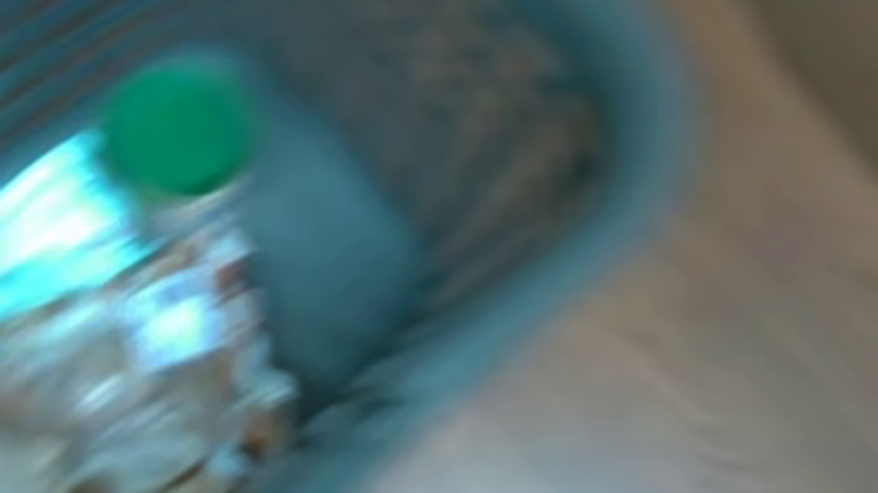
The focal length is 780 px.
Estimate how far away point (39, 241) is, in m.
0.43
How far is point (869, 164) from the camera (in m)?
0.63
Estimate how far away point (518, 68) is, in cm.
30.8
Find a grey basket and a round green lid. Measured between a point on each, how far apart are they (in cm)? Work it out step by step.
Grey basket: at (448, 44), depth ≈ 33.4 cm
Round green lid: at (181, 128), depth ≈ 39.5 cm
Offset across the image ≈ 14.0 cm
Depth offset = 39.5 − 33.4 = 6.1 cm
Total distance = √(offset across the image² + depth offset²) = √(14.0² + 6.1²) = 15.3 cm
